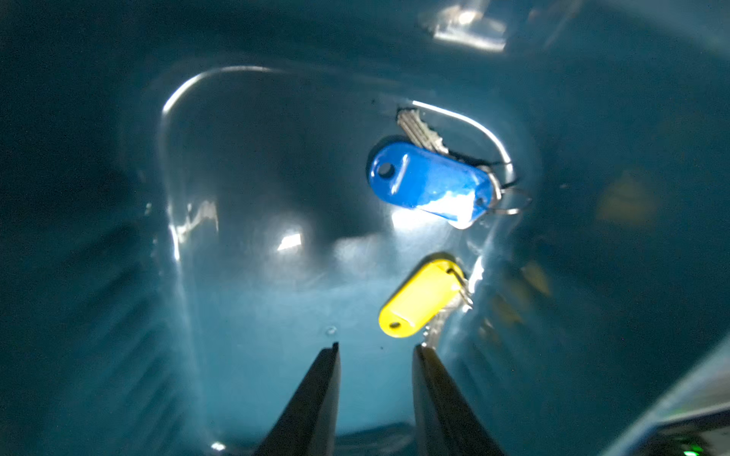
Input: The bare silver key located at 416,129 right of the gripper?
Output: yes
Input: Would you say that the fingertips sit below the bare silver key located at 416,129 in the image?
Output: Yes.
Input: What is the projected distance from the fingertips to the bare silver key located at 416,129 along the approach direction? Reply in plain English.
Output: Measured along the approach axis, the fingertips are short of the bare silver key located at 416,129 by 2.7 cm.
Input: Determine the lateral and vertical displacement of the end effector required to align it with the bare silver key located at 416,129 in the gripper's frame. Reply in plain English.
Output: Aligning the claw with the bare silver key located at 416,129 in gripper coordinates takes 1.6 cm right and 7.5 cm up.
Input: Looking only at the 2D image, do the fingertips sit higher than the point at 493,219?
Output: No.
